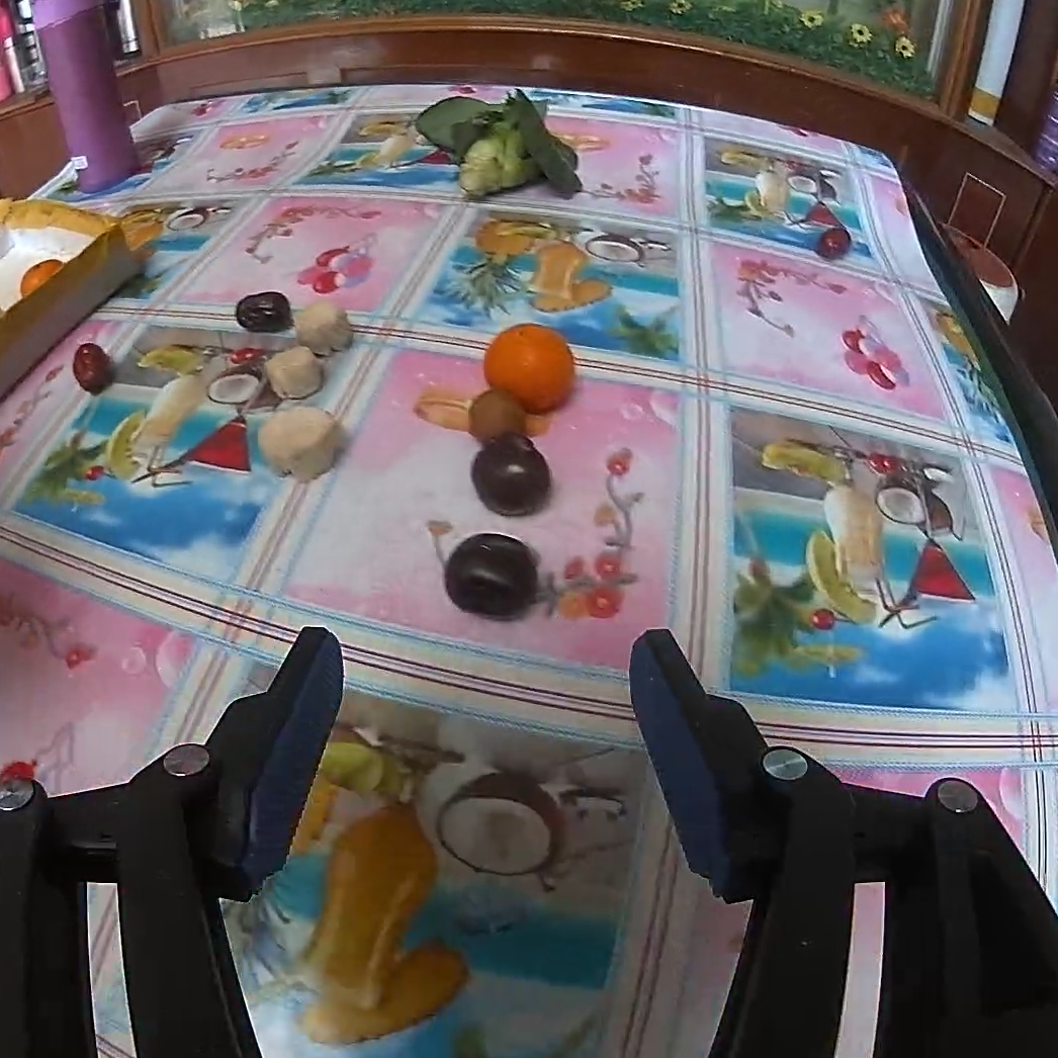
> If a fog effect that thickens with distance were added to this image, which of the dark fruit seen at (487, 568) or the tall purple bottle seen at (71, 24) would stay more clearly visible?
the dark fruit
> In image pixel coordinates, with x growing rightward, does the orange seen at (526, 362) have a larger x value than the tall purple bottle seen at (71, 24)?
yes
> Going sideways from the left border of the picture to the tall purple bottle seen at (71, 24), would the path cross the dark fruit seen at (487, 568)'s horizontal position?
no
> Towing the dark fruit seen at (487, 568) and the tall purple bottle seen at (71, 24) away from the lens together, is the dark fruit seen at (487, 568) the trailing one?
yes
